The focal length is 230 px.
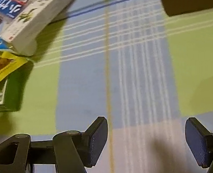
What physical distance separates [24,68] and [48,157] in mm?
269

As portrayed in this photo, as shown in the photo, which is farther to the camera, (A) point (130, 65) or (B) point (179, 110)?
(A) point (130, 65)

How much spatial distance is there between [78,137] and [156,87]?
0.497ft

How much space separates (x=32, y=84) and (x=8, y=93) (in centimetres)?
3.7

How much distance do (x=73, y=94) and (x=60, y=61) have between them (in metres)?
0.058

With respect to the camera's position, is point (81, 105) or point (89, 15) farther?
point (89, 15)

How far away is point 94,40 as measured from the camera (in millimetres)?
302

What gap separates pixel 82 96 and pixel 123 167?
9.7cm

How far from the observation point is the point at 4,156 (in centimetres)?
8.3

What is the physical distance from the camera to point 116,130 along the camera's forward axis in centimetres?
24.4

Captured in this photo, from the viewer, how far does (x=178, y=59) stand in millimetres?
244

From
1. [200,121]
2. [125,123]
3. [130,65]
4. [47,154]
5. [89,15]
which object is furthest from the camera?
[89,15]

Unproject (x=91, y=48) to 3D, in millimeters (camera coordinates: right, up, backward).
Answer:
(-19, 48, -299)

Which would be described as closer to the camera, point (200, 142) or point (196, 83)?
point (200, 142)

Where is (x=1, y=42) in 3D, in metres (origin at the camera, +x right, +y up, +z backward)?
(-0.185, 0.072, -0.373)

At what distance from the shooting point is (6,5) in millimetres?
335

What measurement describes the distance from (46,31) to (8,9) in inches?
2.92

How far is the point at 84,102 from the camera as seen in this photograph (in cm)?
27.4

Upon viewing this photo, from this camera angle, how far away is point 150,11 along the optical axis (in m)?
0.283

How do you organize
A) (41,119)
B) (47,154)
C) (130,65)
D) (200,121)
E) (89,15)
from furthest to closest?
1. (89,15)
2. (41,119)
3. (130,65)
4. (200,121)
5. (47,154)

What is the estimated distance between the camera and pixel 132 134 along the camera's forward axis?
0.772 feet

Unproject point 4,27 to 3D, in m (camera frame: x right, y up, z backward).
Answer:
(-0.199, 0.106, -0.404)

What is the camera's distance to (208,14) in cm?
24.7
